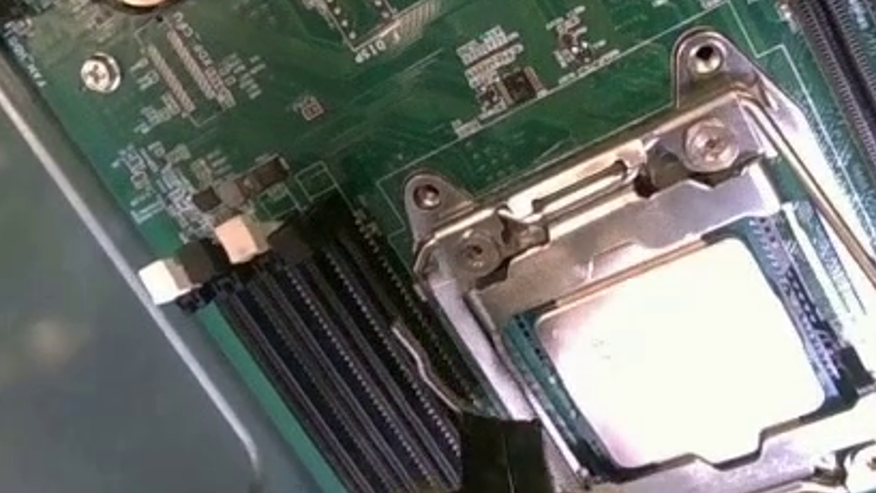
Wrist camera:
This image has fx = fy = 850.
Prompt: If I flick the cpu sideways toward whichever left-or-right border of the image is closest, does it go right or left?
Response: right

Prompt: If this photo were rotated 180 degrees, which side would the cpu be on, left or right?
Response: left

